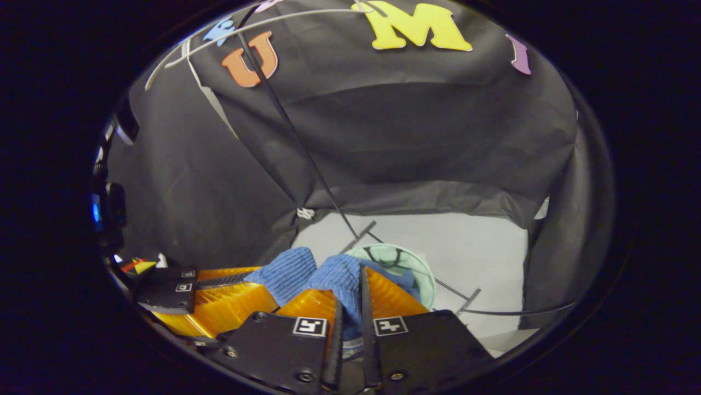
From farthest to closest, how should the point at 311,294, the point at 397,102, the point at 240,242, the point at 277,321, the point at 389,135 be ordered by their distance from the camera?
1. the point at 240,242
2. the point at 389,135
3. the point at 397,102
4. the point at 311,294
5. the point at 277,321

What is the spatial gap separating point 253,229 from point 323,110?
944 millimetres

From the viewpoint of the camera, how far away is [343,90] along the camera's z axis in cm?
55.9

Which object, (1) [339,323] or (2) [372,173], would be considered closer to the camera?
(1) [339,323]

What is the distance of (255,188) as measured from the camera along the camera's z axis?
1.01 metres

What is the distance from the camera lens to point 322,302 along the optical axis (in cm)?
8.9

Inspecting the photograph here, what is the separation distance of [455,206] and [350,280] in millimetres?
1172

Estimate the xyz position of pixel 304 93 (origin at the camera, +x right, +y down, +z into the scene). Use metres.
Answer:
(-0.195, -0.512, 0.584)

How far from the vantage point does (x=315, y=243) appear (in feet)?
4.18

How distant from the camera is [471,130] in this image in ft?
1.90

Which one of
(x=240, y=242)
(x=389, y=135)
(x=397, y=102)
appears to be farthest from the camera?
(x=240, y=242)

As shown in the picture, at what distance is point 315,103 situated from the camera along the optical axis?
62.9 centimetres

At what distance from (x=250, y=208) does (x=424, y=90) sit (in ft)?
3.90

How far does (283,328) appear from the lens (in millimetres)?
55

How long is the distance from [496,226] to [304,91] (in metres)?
1.40

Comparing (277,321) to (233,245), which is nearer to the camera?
(277,321)

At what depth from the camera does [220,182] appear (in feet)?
2.59

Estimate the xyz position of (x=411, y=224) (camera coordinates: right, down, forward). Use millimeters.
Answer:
(415, 181, 1166)

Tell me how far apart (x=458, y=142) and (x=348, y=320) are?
34.29 inches

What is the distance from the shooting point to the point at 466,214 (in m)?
1.03

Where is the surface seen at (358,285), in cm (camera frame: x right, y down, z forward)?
(0.5, 6.9, 11.5)

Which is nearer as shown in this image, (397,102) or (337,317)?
(337,317)

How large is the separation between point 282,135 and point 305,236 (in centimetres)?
88.5
